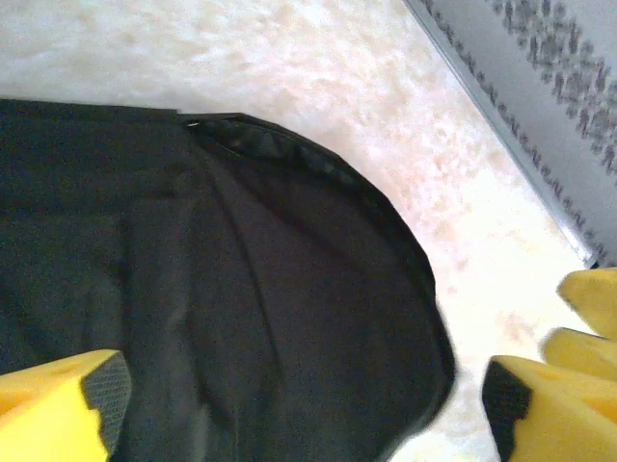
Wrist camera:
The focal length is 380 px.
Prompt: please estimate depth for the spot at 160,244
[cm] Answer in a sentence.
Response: In this image, the depth of the spot at 160,244 is roughly 25.2 centimeters.

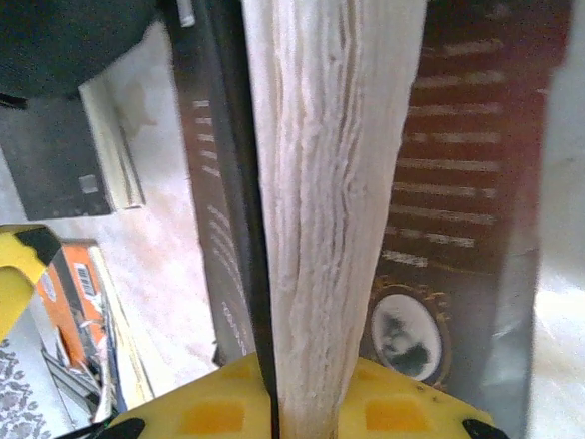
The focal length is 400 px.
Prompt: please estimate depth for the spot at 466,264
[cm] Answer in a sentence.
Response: In this image, the depth of the spot at 466,264 is roughly 11.7 centimeters.

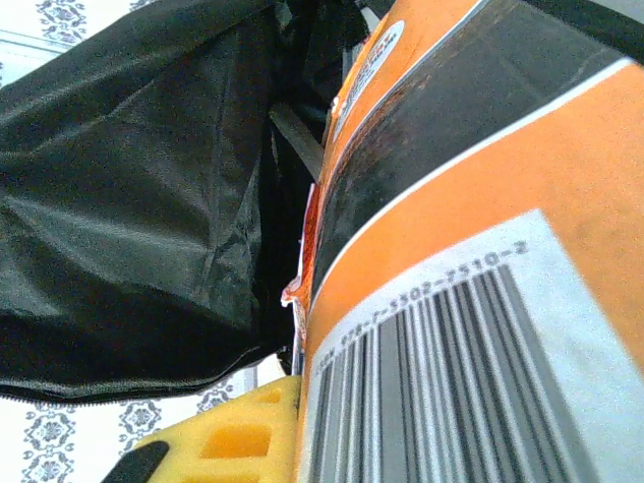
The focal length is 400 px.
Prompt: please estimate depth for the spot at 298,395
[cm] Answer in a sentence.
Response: In this image, the depth of the spot at 298,395 is roughly 7.7 centimeters.

